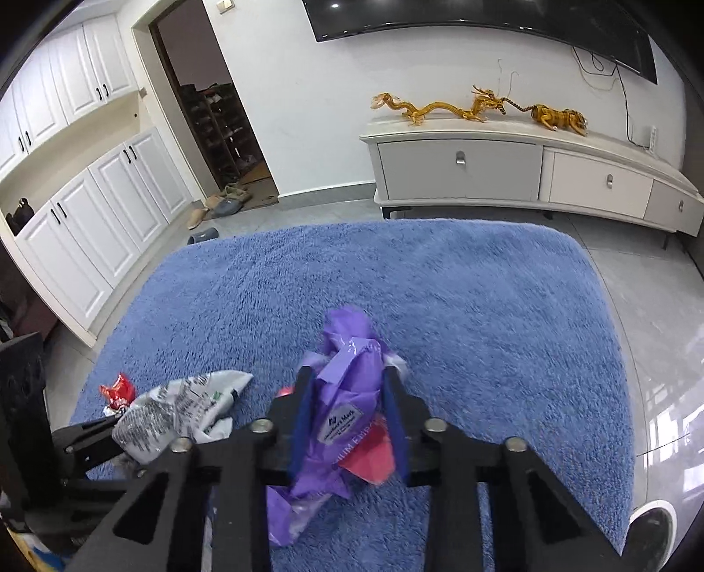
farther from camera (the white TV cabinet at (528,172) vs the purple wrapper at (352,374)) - The white TV cabinet
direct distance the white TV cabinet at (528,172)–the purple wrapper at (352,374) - 99.4 centimetres
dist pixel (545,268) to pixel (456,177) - 78.4 centimetres
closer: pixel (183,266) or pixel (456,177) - Pixel (183,266)
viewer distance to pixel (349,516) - 11.2 centimetres
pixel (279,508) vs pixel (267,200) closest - Pixel (279,508)
